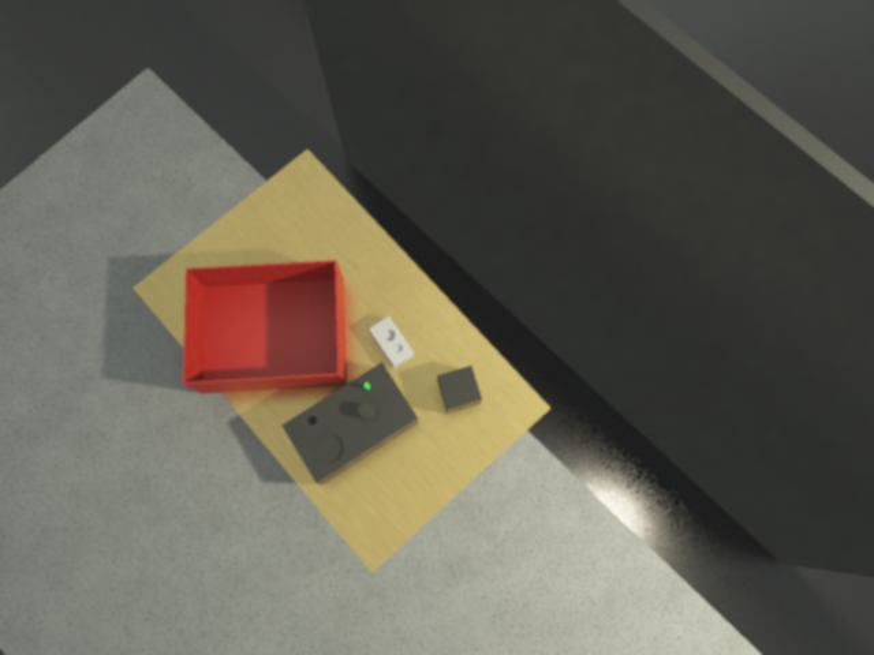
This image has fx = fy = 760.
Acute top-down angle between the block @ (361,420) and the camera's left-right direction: 33 deg
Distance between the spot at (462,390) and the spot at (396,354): 11.6 cm
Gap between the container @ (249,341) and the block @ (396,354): 3.8 cm
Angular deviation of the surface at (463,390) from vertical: 90 deg
